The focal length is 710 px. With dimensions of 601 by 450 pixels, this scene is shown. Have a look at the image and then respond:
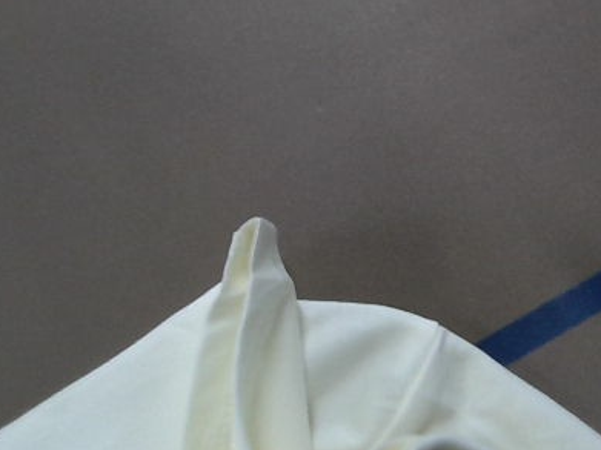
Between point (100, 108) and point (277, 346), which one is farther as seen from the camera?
point (100, 108)

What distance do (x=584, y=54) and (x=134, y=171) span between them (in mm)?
145

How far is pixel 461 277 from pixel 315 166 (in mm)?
55

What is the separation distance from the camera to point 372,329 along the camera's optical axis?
20.7 cm

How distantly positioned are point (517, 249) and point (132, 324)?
0.393 feet

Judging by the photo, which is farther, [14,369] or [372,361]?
[14,369]

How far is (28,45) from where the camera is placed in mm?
237

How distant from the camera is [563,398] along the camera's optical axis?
206 millimetres

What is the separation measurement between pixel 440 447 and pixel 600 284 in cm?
6.6

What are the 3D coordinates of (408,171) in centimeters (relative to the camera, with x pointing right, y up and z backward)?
(3.3, 1.7, -21.7)

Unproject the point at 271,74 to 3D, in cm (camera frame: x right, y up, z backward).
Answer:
(-0.9, 4.8, -22.5)

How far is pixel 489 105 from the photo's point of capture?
0.215 metres

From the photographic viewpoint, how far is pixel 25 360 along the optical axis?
0.229 m

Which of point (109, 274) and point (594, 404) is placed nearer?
point (594, 404)

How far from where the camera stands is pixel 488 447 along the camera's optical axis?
0.194 meters

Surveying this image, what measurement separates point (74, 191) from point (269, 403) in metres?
0.092

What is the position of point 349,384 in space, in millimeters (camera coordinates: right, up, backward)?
(14, -46, -207)

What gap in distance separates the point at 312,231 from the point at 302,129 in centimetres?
3.2

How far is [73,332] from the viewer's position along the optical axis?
0.747ft

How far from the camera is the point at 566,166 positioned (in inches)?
8.28

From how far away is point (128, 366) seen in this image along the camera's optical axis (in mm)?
223
